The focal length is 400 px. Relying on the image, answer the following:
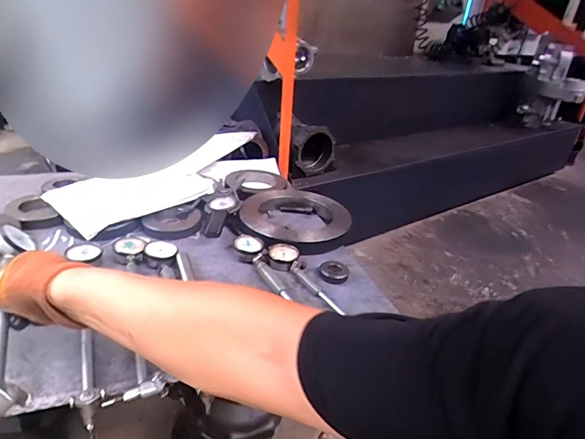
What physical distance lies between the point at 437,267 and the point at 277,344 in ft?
4.63

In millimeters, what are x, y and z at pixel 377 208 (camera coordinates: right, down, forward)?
(404, -52, 1906)

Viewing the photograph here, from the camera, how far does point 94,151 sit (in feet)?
6.68

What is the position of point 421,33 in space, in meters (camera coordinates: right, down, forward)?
(0.821, -1.179, 2.529)

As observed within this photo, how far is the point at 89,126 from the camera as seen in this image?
6.533ft

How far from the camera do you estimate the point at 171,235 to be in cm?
79.4

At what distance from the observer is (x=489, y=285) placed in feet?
4.85

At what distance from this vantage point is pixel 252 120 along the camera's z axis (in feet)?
4.63

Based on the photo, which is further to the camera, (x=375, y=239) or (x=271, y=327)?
(x=375, y=239)

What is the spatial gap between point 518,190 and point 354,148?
120.2 cm

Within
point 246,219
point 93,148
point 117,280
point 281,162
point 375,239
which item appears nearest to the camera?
point 117,280

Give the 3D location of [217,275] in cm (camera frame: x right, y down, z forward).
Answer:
(-12.8, 9.7, 68.5)

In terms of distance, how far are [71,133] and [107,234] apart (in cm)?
163.7

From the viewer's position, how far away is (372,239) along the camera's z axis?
1.80 metres

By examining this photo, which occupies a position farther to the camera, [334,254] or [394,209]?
[394,209]

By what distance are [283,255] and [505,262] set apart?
124.1 centimetres

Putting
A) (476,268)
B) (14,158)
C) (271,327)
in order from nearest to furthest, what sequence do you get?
(271,327)
(476,268)
(14,158)

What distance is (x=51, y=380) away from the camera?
477 mm

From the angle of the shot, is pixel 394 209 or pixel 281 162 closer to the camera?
pixel 281 162

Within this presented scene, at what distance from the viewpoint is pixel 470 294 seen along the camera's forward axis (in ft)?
4.66

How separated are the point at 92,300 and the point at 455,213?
6.358 ft

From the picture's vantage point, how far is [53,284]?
38.5cm

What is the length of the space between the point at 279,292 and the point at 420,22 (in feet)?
7.97
